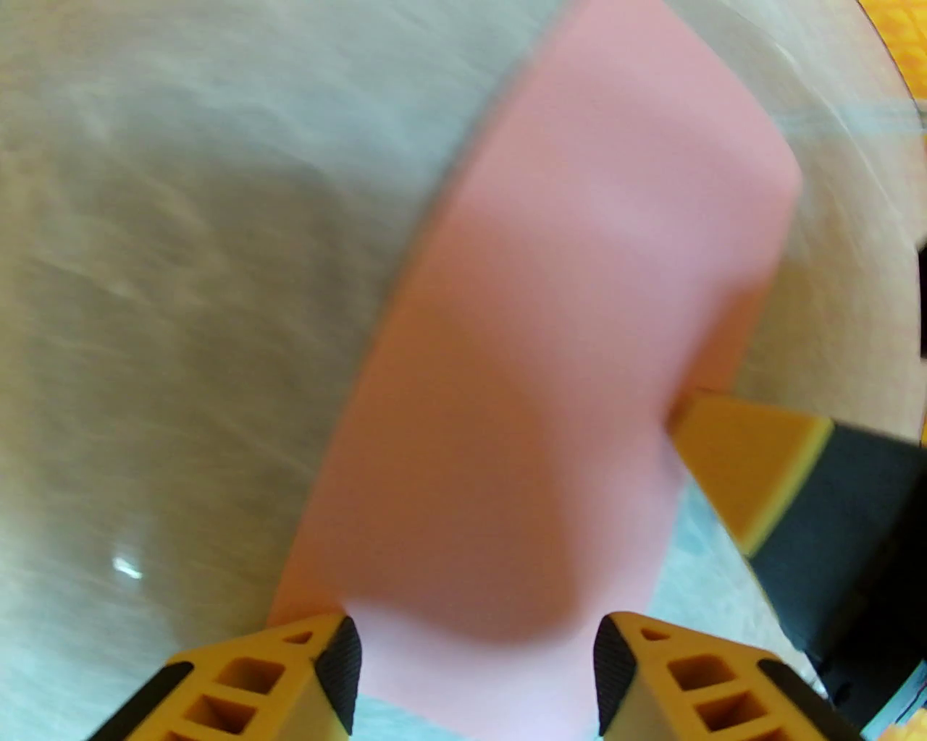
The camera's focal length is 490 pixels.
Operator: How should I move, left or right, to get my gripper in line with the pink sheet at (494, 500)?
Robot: right
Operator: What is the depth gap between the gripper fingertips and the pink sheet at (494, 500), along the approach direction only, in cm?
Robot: ~1.7 centimetres
